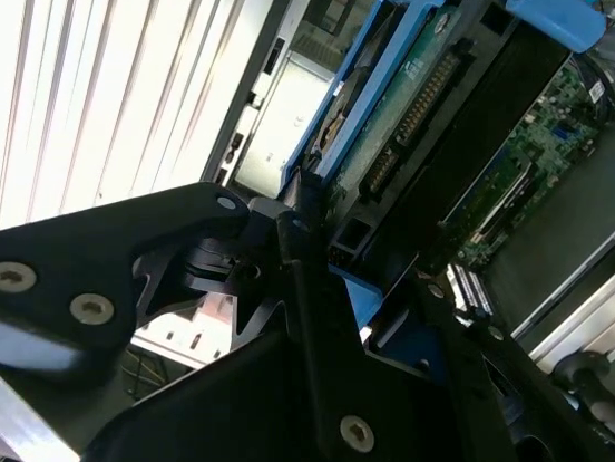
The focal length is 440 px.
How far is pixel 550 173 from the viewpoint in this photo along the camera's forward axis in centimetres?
50.2

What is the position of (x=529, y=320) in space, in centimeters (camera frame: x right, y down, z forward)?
(21.6, 8.7, 42.1)

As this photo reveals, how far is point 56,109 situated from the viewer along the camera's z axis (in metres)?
0.531

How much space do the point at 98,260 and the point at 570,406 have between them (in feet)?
0.356

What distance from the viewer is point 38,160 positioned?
565mm

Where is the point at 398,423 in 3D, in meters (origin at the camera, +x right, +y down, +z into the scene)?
(0.016, 0.035, 0.079)

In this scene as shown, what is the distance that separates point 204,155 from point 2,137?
0.255 meters

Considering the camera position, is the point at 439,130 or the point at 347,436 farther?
the point at 439,130

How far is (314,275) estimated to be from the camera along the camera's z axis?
0.099 meters

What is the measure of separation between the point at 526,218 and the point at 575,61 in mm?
201

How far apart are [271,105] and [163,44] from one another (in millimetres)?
217

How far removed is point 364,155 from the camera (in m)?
0.127

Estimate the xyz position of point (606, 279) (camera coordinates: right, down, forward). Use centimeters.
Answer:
(26.7, 4.3, 38.3)

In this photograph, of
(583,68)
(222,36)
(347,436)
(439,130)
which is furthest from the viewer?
(222,36)

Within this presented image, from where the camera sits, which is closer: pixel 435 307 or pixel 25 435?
pixel 25 435

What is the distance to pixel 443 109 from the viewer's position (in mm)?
108

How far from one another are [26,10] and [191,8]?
7.08 inches

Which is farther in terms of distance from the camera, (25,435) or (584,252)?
(584,252)

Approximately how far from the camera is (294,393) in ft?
0.245

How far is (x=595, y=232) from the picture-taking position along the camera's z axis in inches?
15.58

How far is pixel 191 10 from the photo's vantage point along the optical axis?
470 mm

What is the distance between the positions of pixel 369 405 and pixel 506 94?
78 millimetres

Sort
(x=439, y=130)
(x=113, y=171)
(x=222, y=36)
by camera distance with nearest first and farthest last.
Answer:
1. (x=439, y=130)
2. (x=222, y=36)
3. (x=113, y=171)
